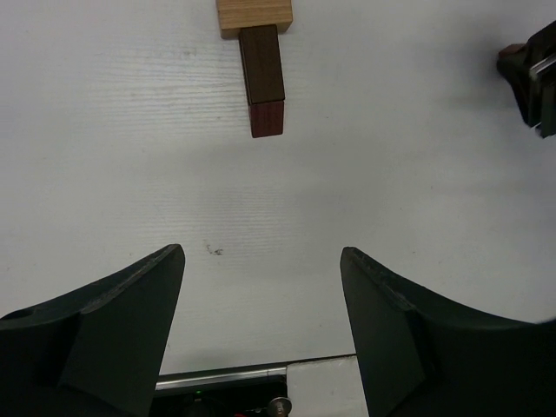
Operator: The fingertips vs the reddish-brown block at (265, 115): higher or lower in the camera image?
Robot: Lower
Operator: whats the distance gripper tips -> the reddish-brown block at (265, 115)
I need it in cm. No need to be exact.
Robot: 18cm
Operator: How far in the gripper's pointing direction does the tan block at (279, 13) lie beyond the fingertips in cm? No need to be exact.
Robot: 21cm
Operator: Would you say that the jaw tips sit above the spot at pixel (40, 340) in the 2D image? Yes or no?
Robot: Yes
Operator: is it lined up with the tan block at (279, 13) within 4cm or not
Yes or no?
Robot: Yes
